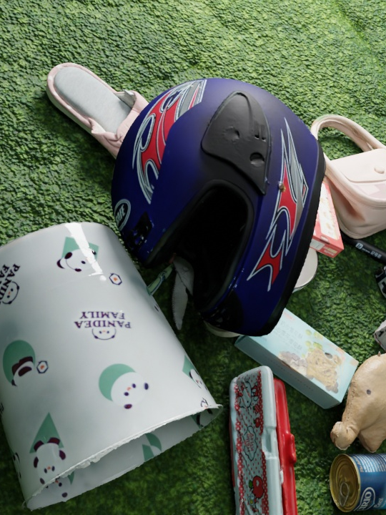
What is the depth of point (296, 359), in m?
0.928
